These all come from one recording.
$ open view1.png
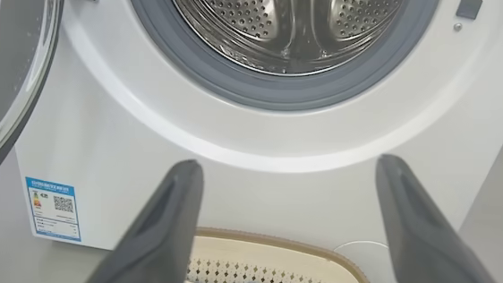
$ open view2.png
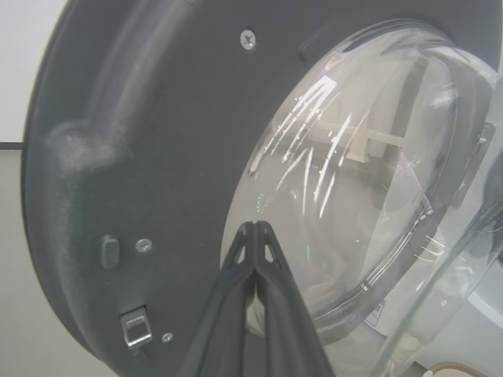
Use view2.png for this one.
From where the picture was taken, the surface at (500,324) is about 37.3 cm away.
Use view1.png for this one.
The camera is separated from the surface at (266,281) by 57.4 cm.
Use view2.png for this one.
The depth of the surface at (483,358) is 40.4 cm.
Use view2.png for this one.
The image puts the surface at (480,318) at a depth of 39.0 cm.
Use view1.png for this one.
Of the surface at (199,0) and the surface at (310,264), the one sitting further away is the surface at (310,264).
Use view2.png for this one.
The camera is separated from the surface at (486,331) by 39.0 cm.
